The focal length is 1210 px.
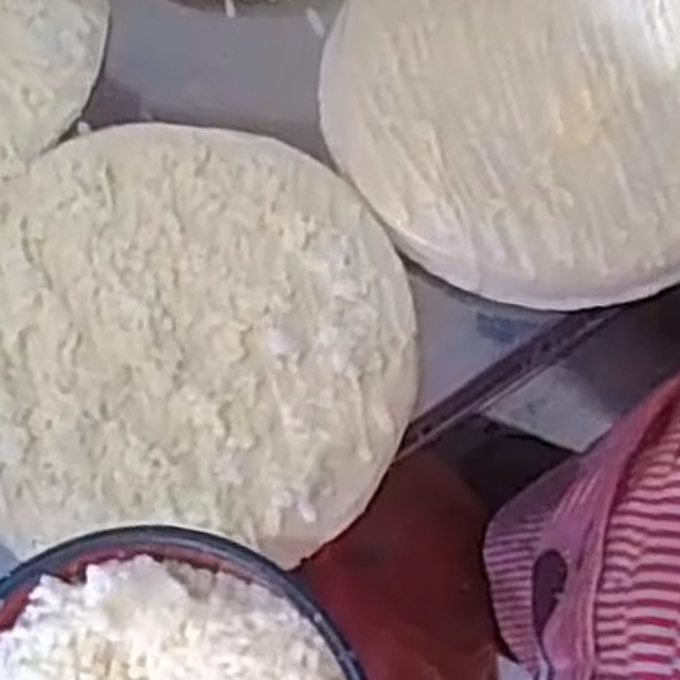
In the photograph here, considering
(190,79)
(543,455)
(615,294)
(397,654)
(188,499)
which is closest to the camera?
(188,499)

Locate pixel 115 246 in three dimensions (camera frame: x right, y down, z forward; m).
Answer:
(-0.095, -0.039, 0.508)

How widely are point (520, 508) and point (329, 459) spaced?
0.944 feet

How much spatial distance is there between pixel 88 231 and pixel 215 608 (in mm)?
206

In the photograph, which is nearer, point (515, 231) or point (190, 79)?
point (515, 231)

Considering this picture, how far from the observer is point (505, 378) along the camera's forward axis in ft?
1.800

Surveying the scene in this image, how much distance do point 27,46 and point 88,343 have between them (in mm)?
142

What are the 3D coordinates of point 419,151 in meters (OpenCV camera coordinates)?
(0.034, -0.081, 0.521)

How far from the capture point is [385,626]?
1.036 m

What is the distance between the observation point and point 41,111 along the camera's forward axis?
0.535 metres

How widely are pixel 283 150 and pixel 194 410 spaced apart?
0.409 feet

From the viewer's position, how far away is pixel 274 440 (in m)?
0.486

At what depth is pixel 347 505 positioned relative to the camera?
0.486 metres

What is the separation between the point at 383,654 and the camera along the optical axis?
40.44 inches

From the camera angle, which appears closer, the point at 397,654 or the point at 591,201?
the point at 591,201

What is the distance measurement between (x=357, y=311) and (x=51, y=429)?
0.439 feet

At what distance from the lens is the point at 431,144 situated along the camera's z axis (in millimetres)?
522

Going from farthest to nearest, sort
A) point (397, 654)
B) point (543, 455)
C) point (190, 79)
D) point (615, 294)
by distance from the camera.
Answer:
point (543, 455) > point (397, 654) > point (190, 79) > point (615, 294)

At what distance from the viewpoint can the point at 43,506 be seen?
18.64 inches

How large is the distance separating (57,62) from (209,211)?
100 millimetres

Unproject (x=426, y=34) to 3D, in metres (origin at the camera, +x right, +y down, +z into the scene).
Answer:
(0.039, -0.138, 0.547)

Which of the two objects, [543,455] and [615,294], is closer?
[615,294]

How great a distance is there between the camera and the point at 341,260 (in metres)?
0.513
